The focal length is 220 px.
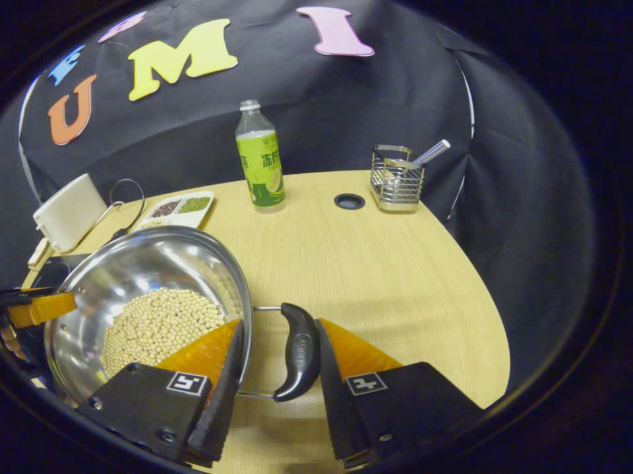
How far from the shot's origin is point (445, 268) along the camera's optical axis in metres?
0.239

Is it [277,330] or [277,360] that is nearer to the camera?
[277,360]

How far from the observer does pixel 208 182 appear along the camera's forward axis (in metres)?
0.569

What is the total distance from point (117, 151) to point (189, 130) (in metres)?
0.281

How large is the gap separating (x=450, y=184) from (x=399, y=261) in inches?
25.96

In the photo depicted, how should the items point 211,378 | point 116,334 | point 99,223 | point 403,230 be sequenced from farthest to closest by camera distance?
point 99,223
point 403,230
point 116,334
point 211,378

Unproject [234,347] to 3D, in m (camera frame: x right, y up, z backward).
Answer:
(-0.043, -0.071, -0.097)

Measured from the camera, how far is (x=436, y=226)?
31.0 centimetres

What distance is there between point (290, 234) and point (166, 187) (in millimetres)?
533

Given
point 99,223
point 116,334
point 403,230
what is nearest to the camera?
point 116,334

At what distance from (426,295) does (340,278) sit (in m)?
0.105

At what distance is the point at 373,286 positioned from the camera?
0.224 m

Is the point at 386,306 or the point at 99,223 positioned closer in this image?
the point at 386,306

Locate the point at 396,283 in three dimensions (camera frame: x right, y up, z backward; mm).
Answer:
(94, -59, -226)

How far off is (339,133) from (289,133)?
0.461ft

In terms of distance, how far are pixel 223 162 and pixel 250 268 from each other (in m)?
0.452

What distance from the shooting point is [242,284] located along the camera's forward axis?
14.1 cm

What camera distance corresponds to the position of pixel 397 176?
0.311 metres

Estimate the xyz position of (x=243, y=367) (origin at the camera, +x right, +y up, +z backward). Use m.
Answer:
(-0.037, -0.083, -0.092)

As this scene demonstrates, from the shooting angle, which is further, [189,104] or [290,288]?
[189,104]

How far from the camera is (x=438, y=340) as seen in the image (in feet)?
0.537

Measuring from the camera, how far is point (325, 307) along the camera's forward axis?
205 mm

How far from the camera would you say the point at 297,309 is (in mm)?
134
